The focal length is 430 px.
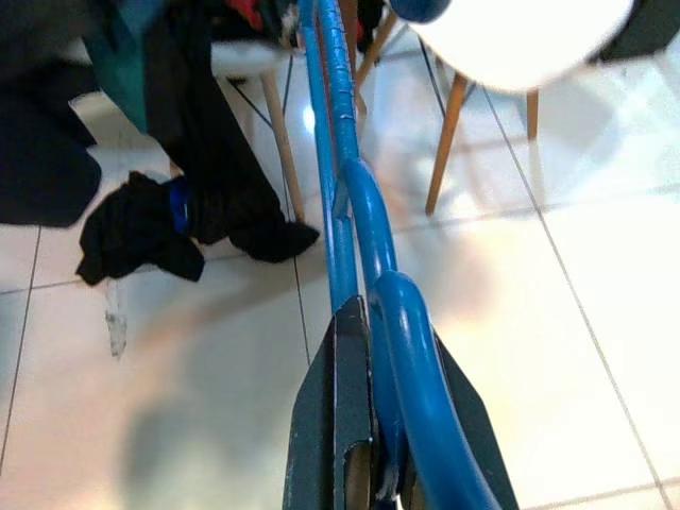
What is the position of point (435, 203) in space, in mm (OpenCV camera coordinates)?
(209, -92, 983)

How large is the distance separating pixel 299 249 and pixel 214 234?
0.192m

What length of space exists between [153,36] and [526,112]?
3.322 ft

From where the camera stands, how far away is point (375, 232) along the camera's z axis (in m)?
0.083

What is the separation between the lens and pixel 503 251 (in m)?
0.954

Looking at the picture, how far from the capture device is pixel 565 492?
0.771 m

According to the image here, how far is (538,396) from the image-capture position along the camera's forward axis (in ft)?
2.747

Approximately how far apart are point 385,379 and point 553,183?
1077mm

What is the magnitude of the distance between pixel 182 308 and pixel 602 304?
2.963 ft

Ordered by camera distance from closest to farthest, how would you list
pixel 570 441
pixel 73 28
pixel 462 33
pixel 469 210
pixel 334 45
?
pixel 334 45 < pixel 73 28 < pixel 462 33 < pixel 570 441 < pixel 469 210

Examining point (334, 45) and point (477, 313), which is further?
point (477, 313)

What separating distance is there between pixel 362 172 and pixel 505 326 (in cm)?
88.0

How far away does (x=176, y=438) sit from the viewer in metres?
0.815

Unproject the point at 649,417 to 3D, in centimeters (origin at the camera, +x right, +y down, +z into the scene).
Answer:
(59.3, 34.0, 82.1)

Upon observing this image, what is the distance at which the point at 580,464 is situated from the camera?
789mm

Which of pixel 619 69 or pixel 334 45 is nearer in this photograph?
pixel 334 45

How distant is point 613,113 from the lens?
1.094 meters

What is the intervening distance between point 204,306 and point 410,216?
0.502m

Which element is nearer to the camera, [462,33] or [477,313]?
[462,33]

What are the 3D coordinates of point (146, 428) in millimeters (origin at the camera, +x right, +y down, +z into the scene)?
(-388, 364, 819)

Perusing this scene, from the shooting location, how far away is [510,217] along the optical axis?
0.985 meters

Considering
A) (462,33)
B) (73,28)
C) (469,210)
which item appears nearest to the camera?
(73,28)

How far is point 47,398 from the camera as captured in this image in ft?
2.739
